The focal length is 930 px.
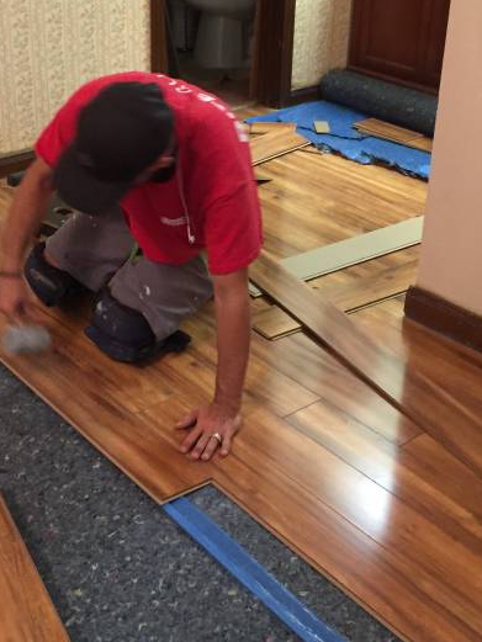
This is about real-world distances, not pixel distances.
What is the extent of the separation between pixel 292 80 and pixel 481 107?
2005mm

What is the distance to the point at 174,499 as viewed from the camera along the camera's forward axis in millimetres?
1841

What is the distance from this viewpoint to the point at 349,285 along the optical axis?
8.74 feet

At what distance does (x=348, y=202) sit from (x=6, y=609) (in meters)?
2.05

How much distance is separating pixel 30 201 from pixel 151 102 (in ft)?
1.60

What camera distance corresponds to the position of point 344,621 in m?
1.61

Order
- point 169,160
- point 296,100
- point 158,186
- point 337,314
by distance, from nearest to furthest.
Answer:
point 169,160, point 158,186, point 337,314, point 296,100

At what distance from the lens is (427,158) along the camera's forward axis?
3547mm

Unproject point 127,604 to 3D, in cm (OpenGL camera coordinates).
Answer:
(-19, -48, -162)

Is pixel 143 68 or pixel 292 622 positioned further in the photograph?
pixel 143 68

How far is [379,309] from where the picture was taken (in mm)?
2552

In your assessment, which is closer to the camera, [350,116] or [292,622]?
[292,622]

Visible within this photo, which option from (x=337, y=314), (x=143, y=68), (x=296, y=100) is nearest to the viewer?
(x=337, y=314)

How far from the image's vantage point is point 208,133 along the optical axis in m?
1.71

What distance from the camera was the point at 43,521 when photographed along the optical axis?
1.78 meters

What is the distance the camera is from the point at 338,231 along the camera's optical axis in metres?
2.98

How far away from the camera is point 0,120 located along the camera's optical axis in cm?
320

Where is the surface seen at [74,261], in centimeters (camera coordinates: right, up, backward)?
(-45, 16, -248)

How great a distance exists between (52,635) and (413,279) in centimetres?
160

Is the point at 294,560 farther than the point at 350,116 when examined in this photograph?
No

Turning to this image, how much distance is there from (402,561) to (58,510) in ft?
2.11

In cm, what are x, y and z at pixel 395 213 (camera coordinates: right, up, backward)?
(51, 36, -311)

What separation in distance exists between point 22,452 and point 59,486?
134 mm
